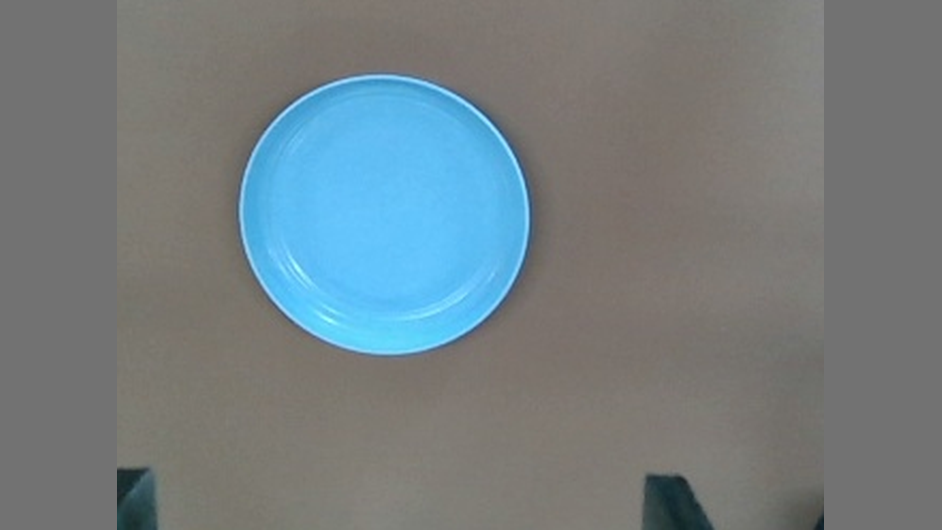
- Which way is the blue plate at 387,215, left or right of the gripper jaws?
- left
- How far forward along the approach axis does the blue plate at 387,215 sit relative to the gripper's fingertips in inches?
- around 16.7 in
